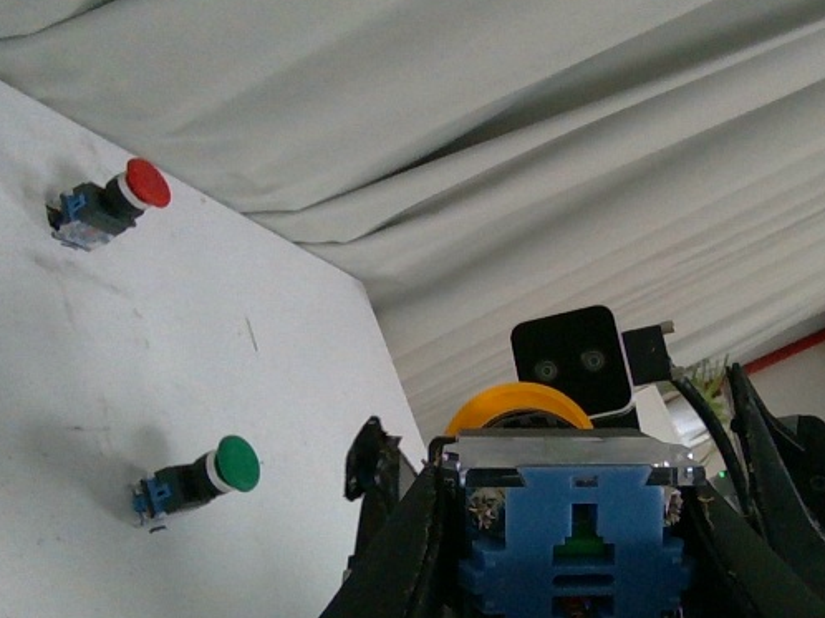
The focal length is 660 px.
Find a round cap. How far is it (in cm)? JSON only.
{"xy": [236, 459], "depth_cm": 42.0}
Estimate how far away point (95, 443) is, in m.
0.413
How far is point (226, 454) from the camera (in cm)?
41.5
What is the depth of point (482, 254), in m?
1.042
